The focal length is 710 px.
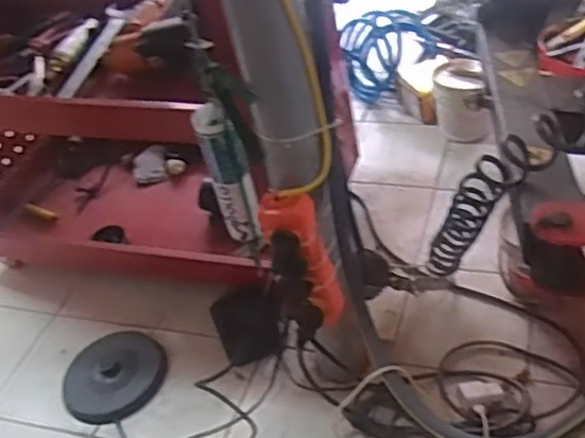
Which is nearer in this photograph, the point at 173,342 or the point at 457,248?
the point at 457,248

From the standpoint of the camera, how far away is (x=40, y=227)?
1.53 metres

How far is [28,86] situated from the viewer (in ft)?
4.12

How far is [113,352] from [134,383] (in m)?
0.06

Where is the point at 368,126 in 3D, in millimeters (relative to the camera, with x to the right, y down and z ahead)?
(185, -223, 1685)

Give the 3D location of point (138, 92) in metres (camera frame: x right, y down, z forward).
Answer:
(-0.266, -0.221, 1.249)

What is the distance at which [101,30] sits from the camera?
1.34 m

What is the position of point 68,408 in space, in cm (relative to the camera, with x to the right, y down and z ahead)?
(-34.5, 29.3, 115.5)

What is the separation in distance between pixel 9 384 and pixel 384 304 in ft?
2.14

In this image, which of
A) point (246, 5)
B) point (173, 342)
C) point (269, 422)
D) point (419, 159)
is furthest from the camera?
point (419, 159)

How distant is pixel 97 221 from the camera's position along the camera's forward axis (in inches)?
61.27

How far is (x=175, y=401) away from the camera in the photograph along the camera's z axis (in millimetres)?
1198

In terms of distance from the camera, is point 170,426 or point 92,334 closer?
point 170,426

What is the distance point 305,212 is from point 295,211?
1.1 cm

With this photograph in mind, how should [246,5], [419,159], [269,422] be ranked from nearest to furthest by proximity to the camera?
[246,5] → [269,422] → [419,159]

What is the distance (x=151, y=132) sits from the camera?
1786 millimetres

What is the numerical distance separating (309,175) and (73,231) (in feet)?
2.87

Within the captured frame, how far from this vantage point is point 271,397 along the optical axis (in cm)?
108.2

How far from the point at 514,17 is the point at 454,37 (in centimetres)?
77.1

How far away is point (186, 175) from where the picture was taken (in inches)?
60.41

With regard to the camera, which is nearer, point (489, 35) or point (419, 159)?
point (489, 35)

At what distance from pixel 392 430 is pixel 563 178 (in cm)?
41.9

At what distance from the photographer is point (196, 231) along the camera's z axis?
1.42 meters
